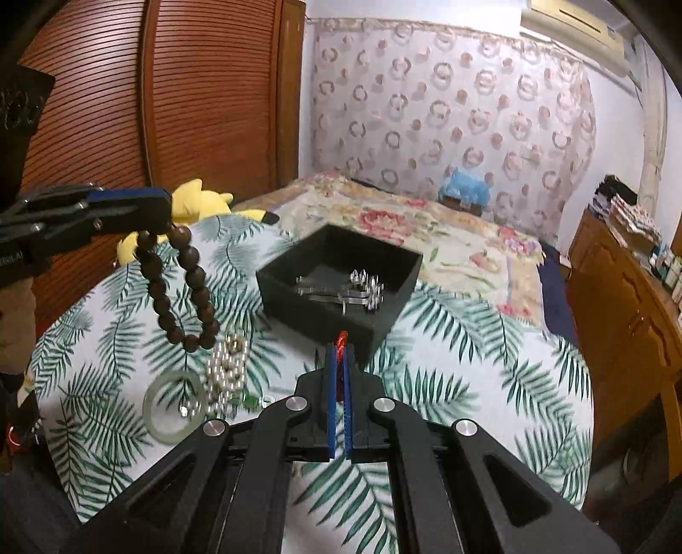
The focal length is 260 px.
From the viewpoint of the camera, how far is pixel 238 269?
34.0 centimetres

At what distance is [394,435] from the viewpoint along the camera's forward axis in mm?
66

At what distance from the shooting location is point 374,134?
1842 millimetres

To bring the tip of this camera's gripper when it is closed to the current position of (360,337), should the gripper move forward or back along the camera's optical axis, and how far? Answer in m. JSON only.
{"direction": "forward", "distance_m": 0.082}

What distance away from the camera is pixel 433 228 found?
1.118 metres

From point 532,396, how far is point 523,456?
0.226 ft

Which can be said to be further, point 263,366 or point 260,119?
point 260,119

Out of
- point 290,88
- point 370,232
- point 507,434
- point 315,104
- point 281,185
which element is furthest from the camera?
point 315,104

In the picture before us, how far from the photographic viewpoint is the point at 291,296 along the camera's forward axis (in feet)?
0.757

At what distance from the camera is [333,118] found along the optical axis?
1.905m

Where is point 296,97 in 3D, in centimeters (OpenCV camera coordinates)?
(-38.5, -165.8, 183.0)

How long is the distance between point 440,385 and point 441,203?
67.57 inches

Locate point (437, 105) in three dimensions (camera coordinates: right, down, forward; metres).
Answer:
(0.715, -1.332, 1.486)

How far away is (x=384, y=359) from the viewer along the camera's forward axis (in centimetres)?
24.1

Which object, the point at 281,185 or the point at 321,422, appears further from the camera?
the point at 281,185

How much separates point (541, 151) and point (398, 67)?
1212mm

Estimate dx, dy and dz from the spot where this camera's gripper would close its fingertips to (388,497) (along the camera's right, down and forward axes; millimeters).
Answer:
(34, 116, 13)

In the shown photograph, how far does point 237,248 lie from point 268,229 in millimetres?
68

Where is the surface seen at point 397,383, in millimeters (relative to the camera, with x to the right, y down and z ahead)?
(51, 86, 221)

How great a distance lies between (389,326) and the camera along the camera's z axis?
0.251m

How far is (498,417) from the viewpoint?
18.6 cm

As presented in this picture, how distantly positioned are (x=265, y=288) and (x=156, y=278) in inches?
5.04

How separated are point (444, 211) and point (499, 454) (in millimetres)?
1349

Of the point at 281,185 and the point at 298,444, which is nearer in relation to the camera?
the point at 298,444

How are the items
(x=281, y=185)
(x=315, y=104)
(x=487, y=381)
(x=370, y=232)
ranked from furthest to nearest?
1. (x=315, y=104)
2. (x=281, y=185)
3. (x=370, y=232)
4. (x=487, y=381)

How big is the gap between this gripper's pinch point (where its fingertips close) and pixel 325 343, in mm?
119

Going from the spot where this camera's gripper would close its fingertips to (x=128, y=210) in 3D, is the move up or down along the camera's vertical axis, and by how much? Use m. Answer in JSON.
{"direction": "up", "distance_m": 0.072}
